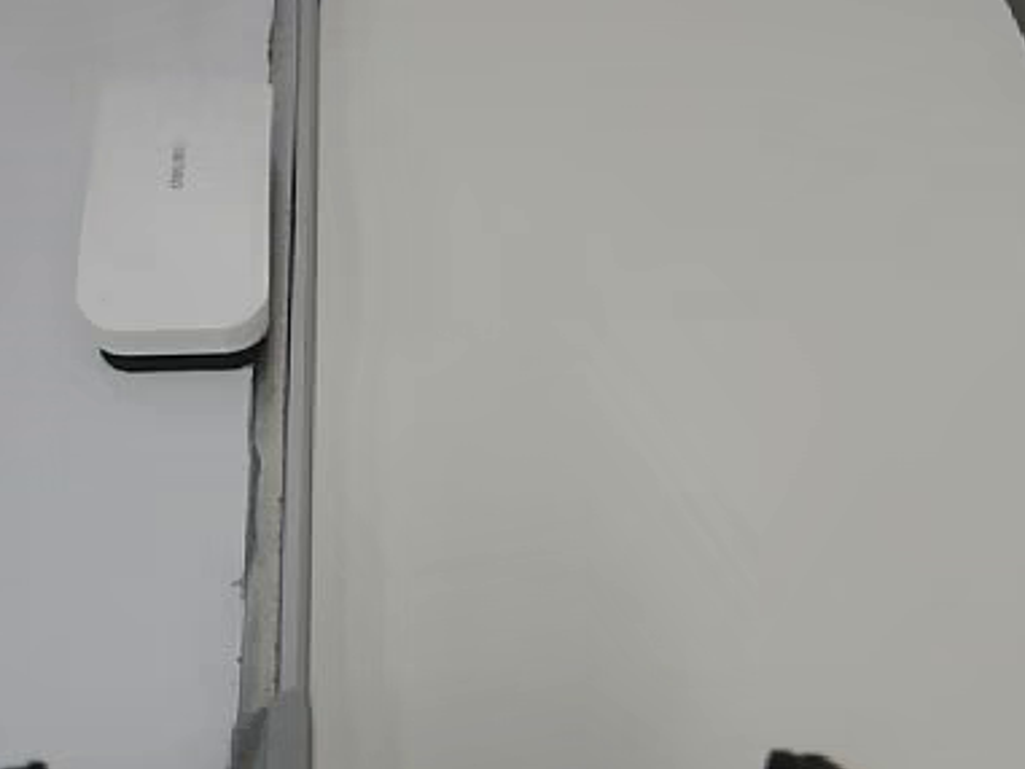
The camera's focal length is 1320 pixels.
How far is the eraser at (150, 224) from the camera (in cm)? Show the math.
Real size ~ 6.2 cm
Endpoints: (82, 224), (270, 224)
Apparent size = 270 - 82 = 188 px
Distance from the camera = focal length * real size / apparent size = 1320 * 6.2 / 188 = 43.5 cm
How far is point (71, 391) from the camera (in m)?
0.423
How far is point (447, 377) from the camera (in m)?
0.435
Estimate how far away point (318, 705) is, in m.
0.363
